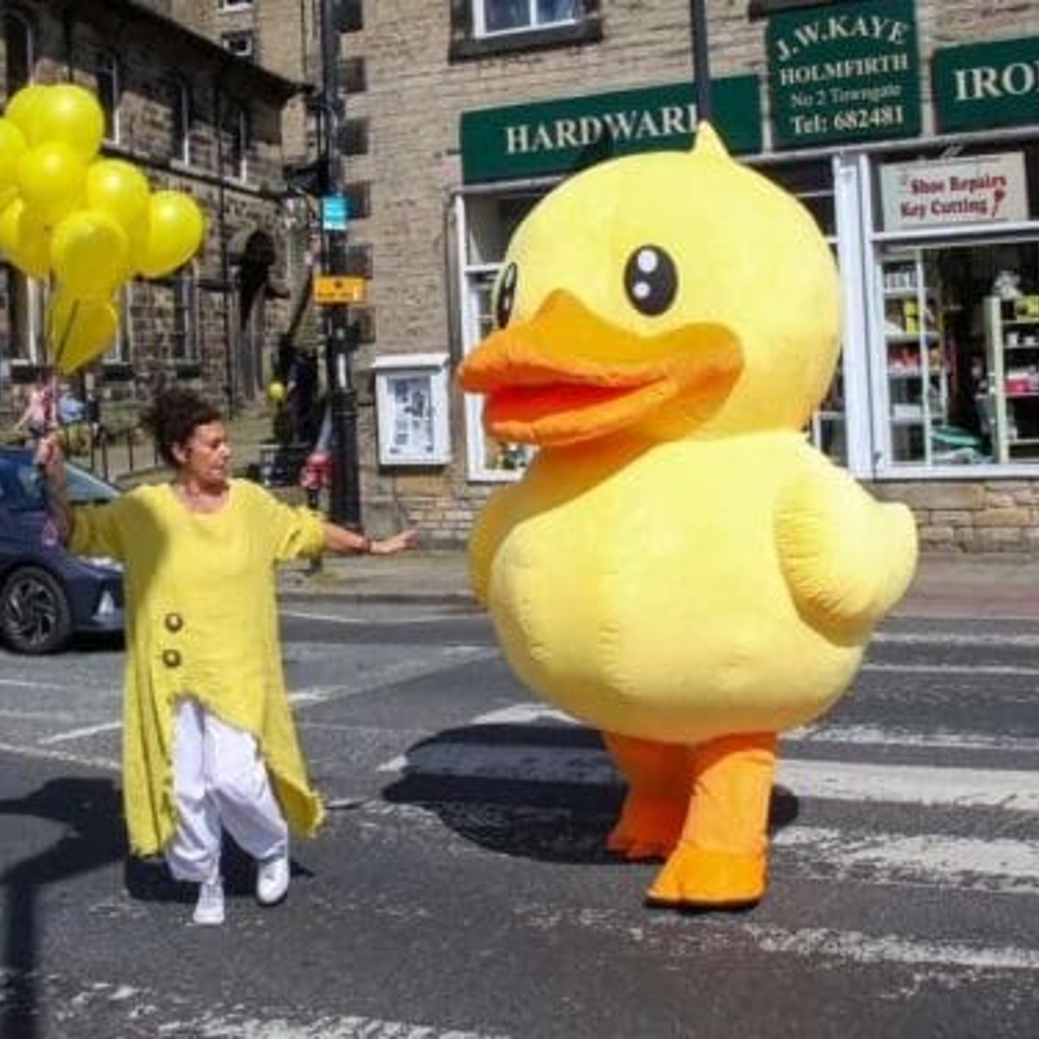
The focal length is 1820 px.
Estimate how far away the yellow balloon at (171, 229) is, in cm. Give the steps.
Edges: (168, 189), (168, 276)
Physical size ≈ 31.9 cm
Size in pixels = 276 - 189 = 87 px
Distance from the camera = focal length · physical size / size in pixels = 1820 · 31.9 / 87 = 667.3 cm
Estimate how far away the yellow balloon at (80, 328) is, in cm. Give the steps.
Edges: (68, 292), (68, 375)
Physical size ≈ 27.2 cm
Size in pixels = 375 - 292 = 83 px
Distance from the camera = focal length · physical size / size in pixels = 1820 · 27.2 / 83 = 596.4 cm
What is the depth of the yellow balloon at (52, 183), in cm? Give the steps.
Edges: (50, 141), (50, 225)
Physical size ≈ 28.4 cm
Size in pixels = 225 - 141 = 84 px
Distance from the camera = focal length · physical size / size in pixels = 1820 · 28.4 / 84 = 615.3 cm
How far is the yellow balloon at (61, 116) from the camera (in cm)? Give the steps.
Edges: (6, 117), (105, 118)
Physical size ≈ 34.8 cm
Size in pixels = √((105 - 6)² + (118 - 117)²) = 99 px
Distance from the camera = focal length · physical size / size in pixels = 1820 · 34.8 / 99 = 639.8 cm
